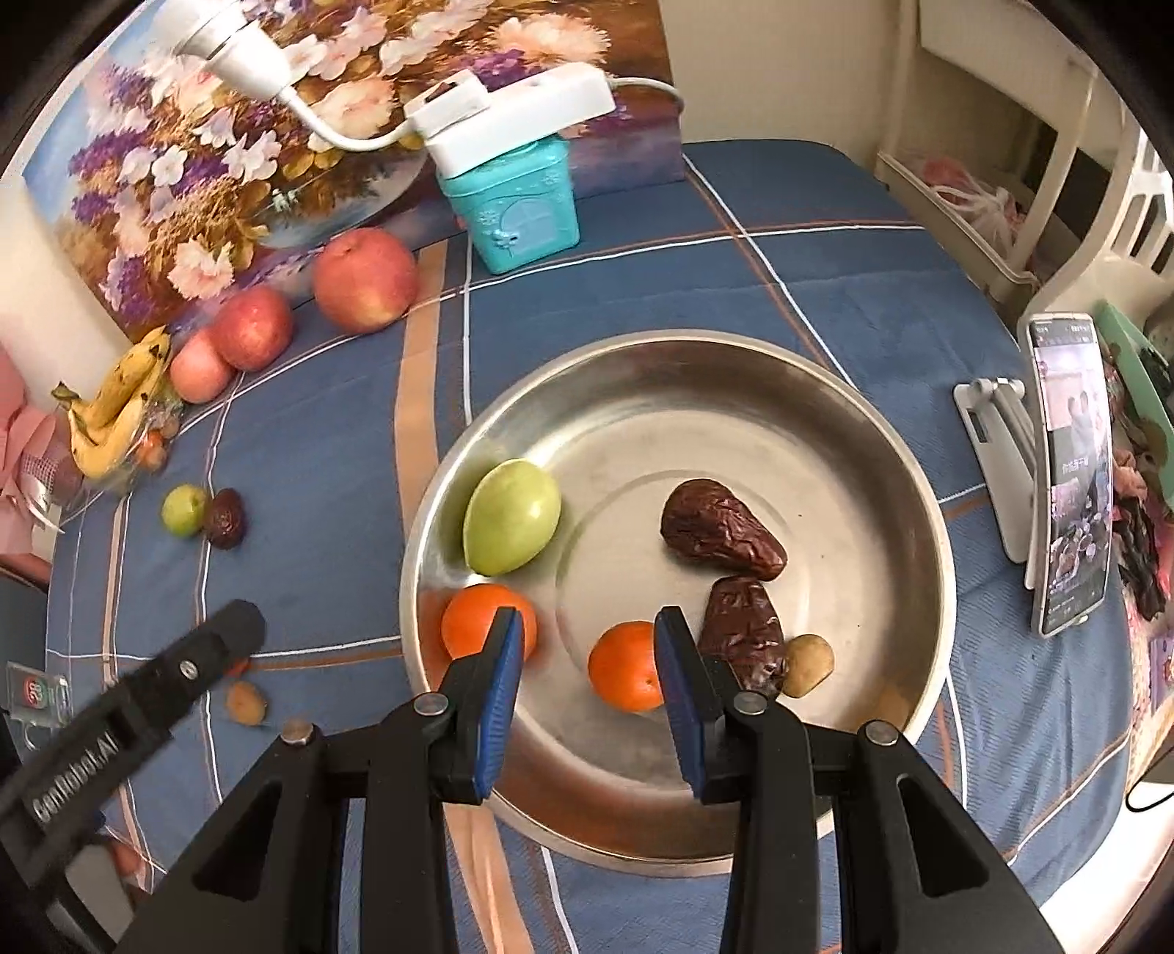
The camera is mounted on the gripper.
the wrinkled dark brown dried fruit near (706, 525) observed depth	167 millimeters
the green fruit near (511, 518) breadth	37 millimeters
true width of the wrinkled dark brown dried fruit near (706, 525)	27 millimeters
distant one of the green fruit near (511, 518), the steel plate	The steel plate
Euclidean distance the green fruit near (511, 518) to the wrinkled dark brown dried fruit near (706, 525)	76 millimeters
